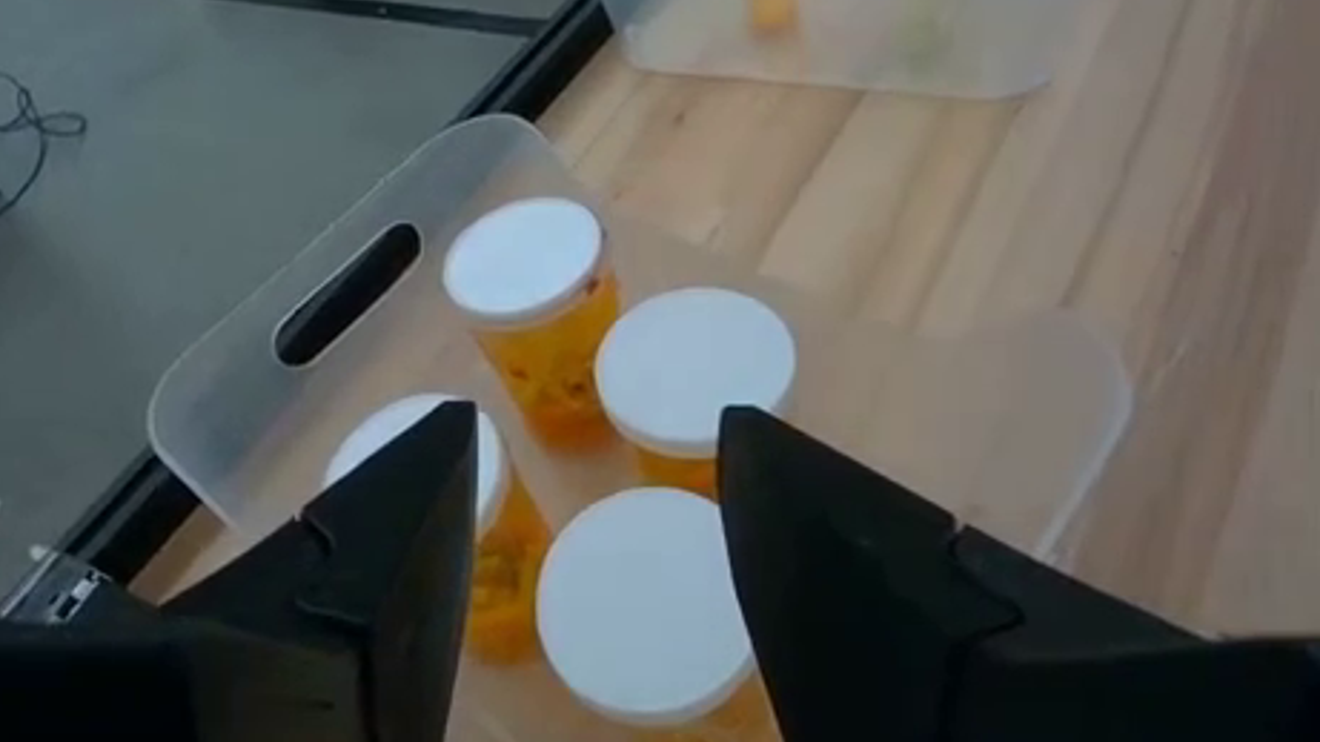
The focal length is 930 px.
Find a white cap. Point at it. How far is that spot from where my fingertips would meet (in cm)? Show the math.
Where the fingertips would meet: pixel (615, 458), depth: about 11.0 cm
White cap: pixel (700, 353), depth: about 22.1 cm
Ahead = object depth - fingertip depth = 22.1 - 11.0 = 11.1 cm
Right of the fingertips: about 3.0 cm
Down from the fingertips: about -0.5 cm
Distance = sqrt(ahead^2 + right^2 + down^2) = sqrt(11.1^2 + 3.0^2 + (-0.5)^2) = 11.5 cm
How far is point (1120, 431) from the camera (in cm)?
24.8
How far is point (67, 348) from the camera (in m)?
1.88
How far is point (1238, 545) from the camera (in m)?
0.22
